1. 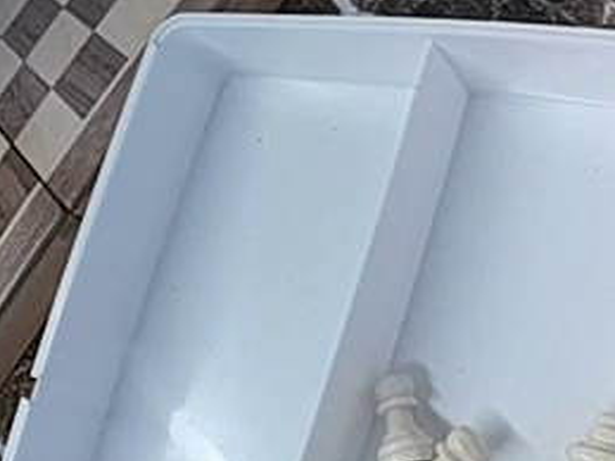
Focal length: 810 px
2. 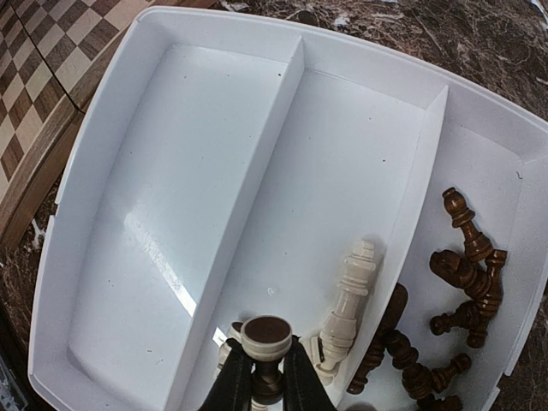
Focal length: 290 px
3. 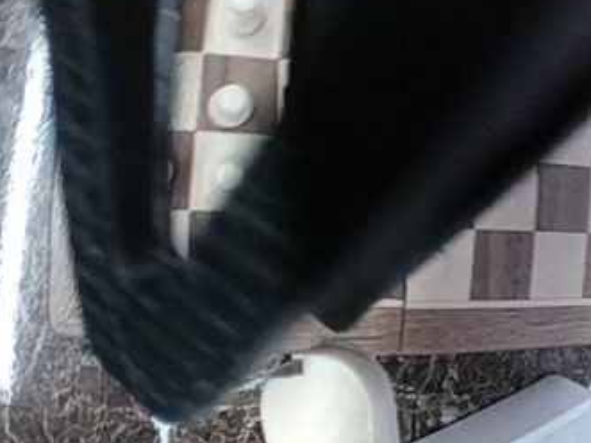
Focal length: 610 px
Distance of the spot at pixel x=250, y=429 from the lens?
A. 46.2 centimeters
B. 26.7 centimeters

B. 26.7 centimeters

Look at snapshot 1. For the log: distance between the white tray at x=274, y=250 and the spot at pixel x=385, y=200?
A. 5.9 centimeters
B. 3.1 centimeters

A. 5.9 centimeters

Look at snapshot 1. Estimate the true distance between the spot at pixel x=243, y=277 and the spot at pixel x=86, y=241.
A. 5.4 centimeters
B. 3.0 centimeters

A. 5.4 centimeters

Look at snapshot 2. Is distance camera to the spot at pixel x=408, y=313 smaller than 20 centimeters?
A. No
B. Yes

B. Yes

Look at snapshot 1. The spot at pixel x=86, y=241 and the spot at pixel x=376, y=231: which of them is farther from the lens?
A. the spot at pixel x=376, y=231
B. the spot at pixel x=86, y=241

B. the spot at pixel x=86, y=241

